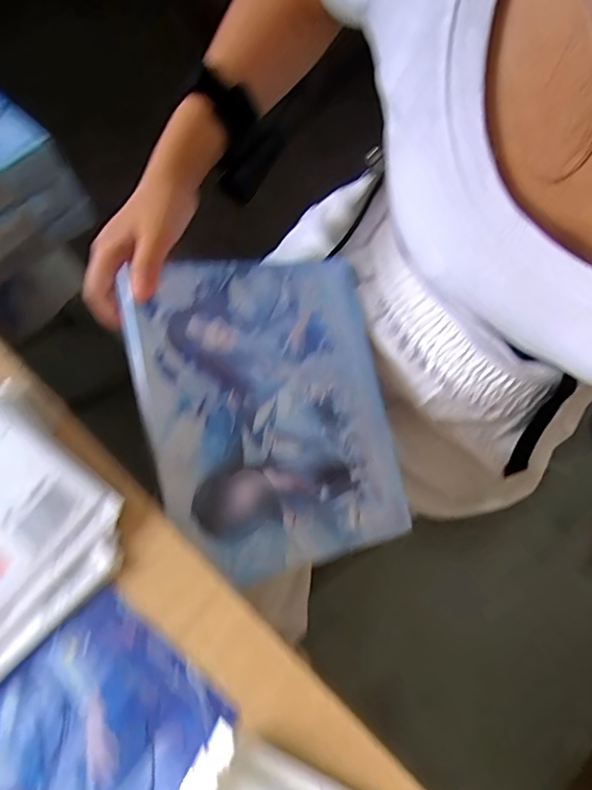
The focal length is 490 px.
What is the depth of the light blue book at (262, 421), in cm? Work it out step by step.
Endpoints: (176, 262), (252, 585)
Real span ≈ 25.5 cm
Apparent span = √((252 - 176)² + (585 - 262)²) = 332 px
Distance = focal length × real span / apparent span = 490 × 25.5 / 332 = 37.6 cm
